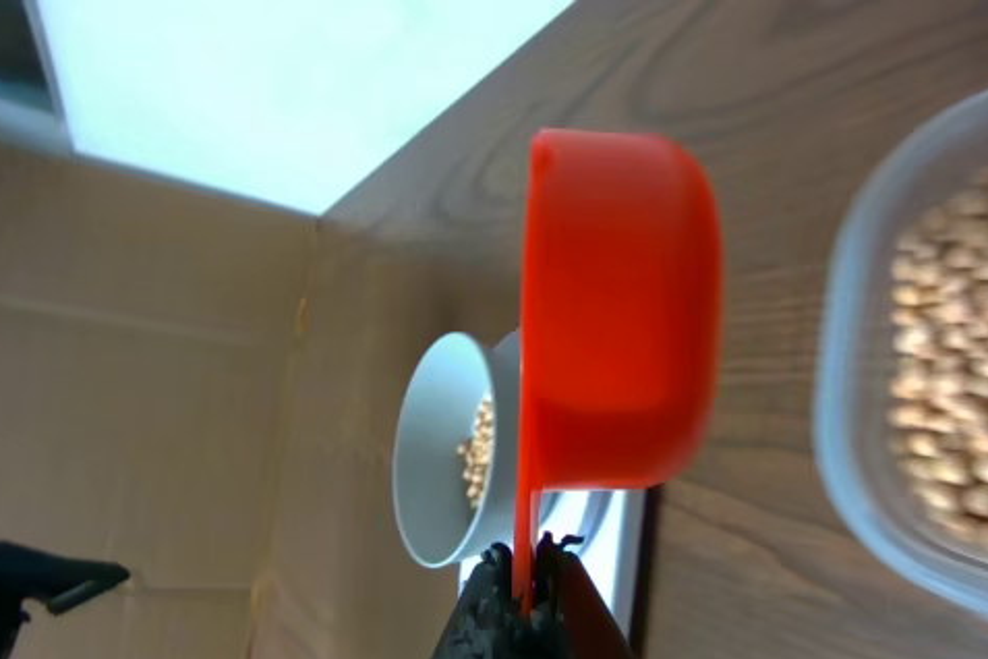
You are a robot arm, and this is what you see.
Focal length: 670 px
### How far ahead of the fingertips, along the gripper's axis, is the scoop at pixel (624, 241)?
0.023 m more.

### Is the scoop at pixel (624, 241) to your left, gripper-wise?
no

